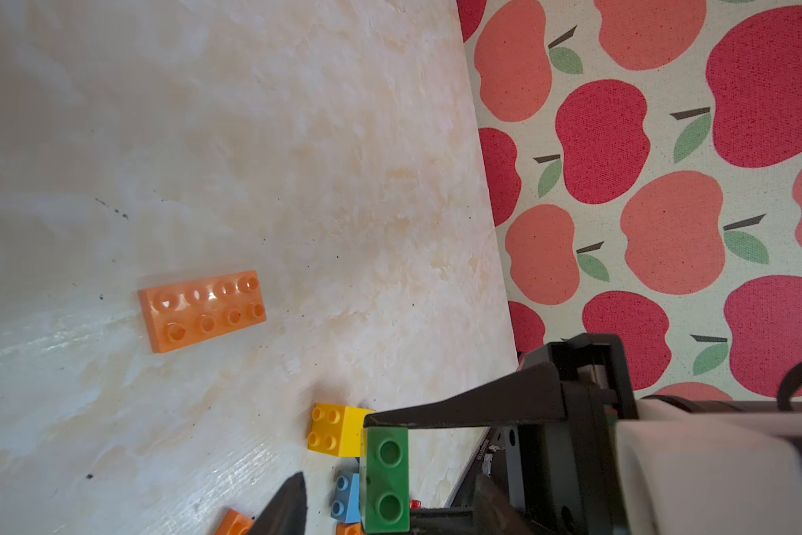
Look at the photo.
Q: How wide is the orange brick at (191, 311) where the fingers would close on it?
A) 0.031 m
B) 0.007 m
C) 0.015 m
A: A
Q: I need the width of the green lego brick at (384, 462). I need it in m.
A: 0.017 m
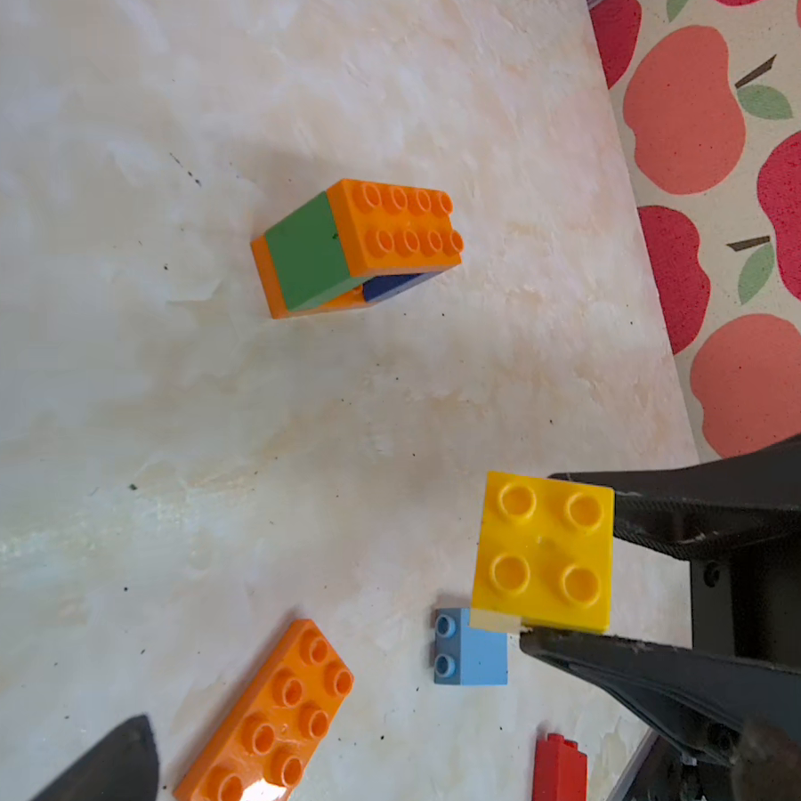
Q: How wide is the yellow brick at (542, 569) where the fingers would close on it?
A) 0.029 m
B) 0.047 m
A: A
